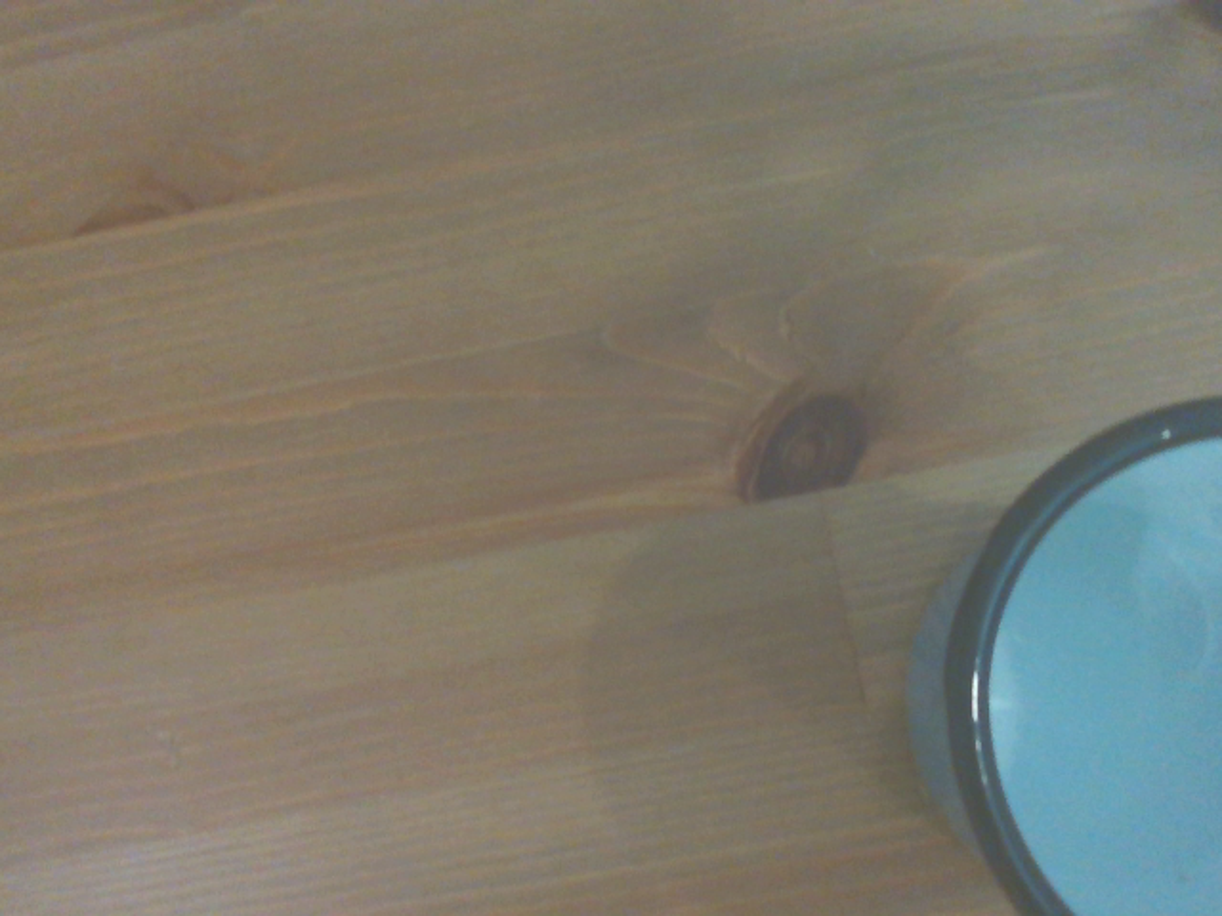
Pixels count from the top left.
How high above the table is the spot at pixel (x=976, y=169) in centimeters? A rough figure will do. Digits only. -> 0
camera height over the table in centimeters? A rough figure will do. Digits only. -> 25
